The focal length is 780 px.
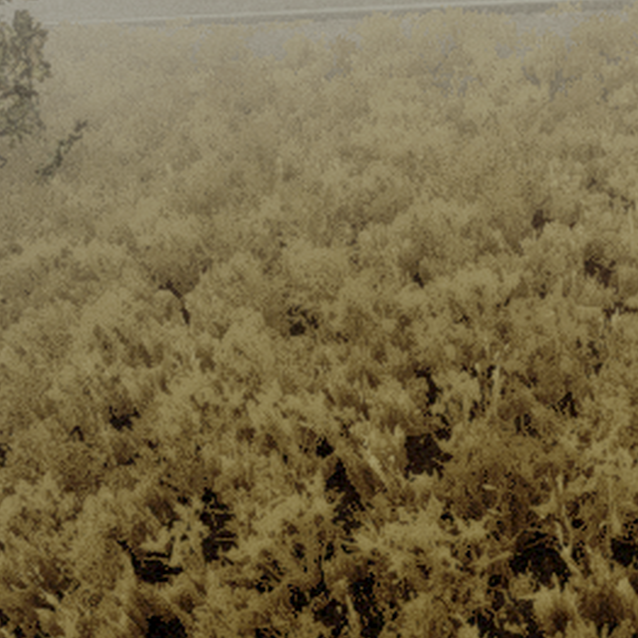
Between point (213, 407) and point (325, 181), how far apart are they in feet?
11.9

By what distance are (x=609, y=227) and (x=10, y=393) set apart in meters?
5.03

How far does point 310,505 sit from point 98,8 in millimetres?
24331

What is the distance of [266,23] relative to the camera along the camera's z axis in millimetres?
17718

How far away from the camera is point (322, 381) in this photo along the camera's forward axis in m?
5.52

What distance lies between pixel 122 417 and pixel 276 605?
2.72 metres

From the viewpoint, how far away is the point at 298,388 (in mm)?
5528

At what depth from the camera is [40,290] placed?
8.09m

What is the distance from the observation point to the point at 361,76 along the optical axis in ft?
37.7

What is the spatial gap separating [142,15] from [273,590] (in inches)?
829

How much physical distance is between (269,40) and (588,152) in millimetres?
10136

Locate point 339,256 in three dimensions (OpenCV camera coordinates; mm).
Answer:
(184, -446, 6186)

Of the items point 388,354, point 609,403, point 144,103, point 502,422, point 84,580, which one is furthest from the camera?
point 144,103

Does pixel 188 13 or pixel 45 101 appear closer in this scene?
pixel 45 101

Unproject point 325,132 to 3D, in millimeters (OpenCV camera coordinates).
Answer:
(125, -2274, 10277)

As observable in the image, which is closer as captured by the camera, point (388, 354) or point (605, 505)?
point (605, 505)

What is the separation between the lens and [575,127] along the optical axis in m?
8.48

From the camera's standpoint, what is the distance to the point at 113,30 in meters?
19.0

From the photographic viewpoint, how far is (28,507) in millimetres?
4820

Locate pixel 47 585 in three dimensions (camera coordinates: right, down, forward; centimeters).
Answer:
(-166, 166, 477)

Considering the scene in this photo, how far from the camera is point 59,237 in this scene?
9.25 metres

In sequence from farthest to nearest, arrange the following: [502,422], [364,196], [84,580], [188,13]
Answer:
[188,13] → [364,196] → [502,422] → [84,580]

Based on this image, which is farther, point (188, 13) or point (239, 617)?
point (188, 13)
